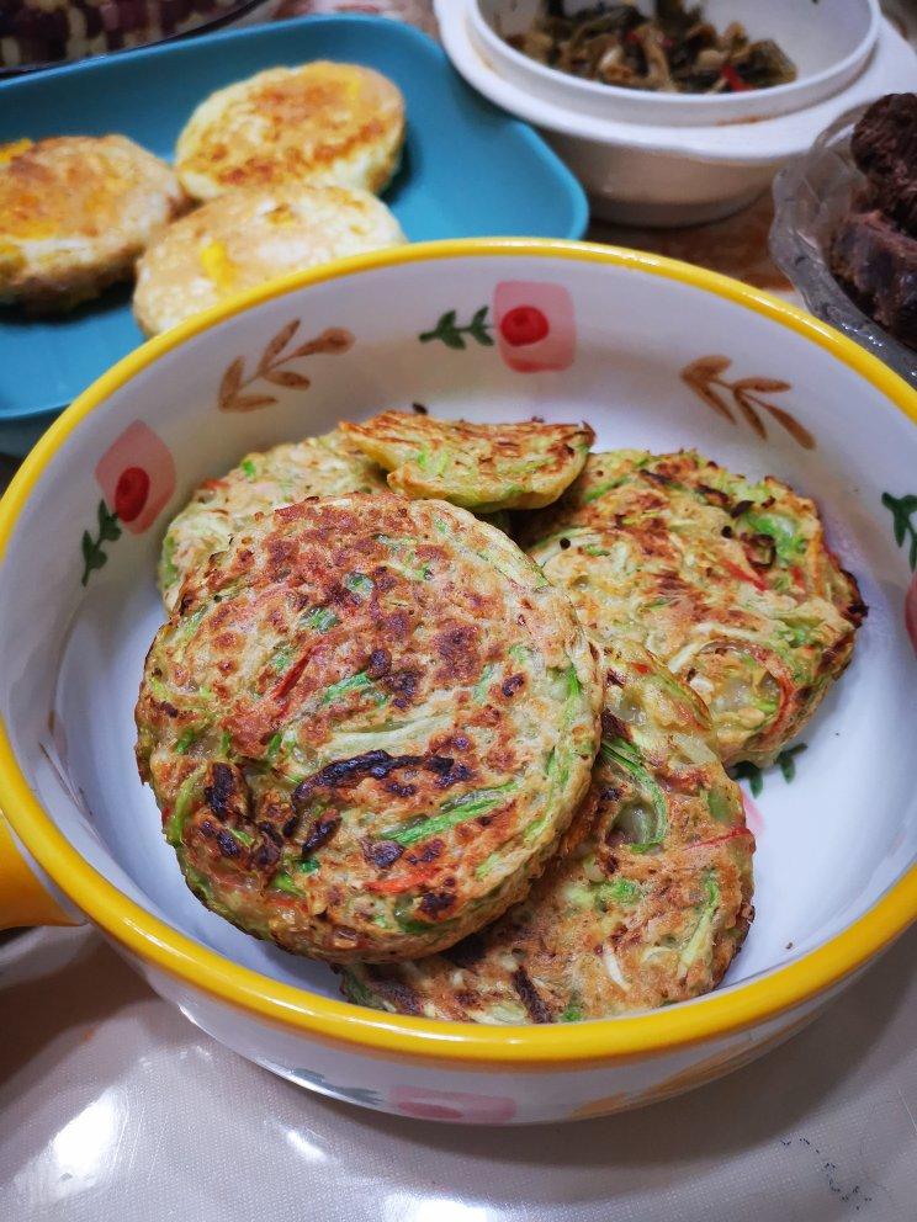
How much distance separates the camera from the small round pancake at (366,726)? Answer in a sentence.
The small round pancake at (366,726) appears at a camera distance of 23.6 centimeters.
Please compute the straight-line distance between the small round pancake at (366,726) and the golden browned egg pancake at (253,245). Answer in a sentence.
A string stretched from the small round pancake at (366,726) to the golden browned egg pancake at (253,245) would measure 20.9 centimeters.
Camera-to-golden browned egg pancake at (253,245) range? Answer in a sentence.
Along the camera's viewing axis, the golden browned egg pancake at (253,245) is 39.7 centimeters out.
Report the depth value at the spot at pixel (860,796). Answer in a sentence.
From the viewpoint of this photo, the spot at pixel (860,796) is 27.3 centimeters away.
